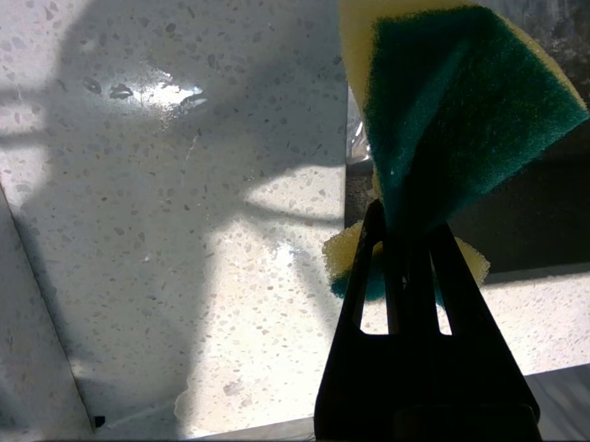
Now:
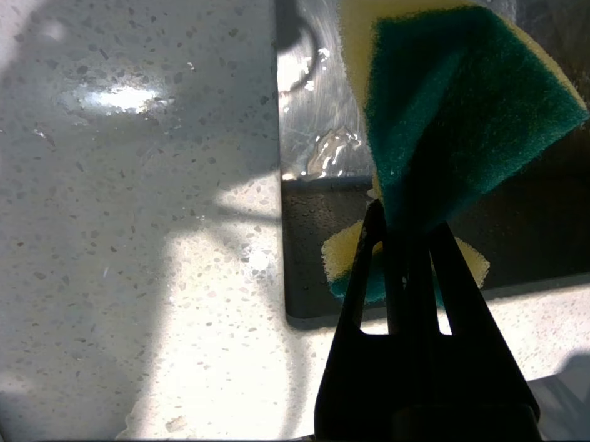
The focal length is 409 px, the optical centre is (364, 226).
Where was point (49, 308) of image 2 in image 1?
[124, 265]
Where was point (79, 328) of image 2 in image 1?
[150, 287]
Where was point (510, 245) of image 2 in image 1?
[559, 227]
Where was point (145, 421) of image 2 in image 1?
[204, 382]
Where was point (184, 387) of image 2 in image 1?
[243, 352]
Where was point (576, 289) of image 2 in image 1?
out of view
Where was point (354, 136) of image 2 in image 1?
hidden
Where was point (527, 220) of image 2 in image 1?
[575, 203]
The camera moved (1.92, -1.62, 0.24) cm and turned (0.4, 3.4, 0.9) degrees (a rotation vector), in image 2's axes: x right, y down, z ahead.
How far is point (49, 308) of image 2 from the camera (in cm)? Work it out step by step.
Match in image 1: (124, 265)
Lens distortion: small
Without the rotation = (124, 265) rotated by (-0.4, -3.4, -0.9) degrees = (91, 274)
Disparity in x = 91 − 49 = 42 px
Pixels from centre = 91 − 364 = -273 px
Depth = (focal length × move right − pixels from centre × move ahead) ÷ disparity = (409 × 1.92 − (-273) × 0.24) ÷ 42 = (785.28 − (-65.52)) ÷ 42 = 850.8 ÷ 42 = 20.3 cm
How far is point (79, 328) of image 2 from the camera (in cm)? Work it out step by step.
Match in image 1: (150, 287)
Lens distortion: small
Without the rotation = (150, 287) rotated by (-0.4, -3.4, -0.9) degrees = (119, 296)
Disparity in x = 119 − 79 = 40 px
Pixels from centre = 119 − 364 = -245 px
Depth = (focal length × move right − pixels from centre × move ahead) ÷ disparity = (409 × 1.92 − (-245) × 0.24) ÷ 40 = (785.28 − (-58.8)) ÷ 40 = 844.08 ÷ 40 = 21.1 cm
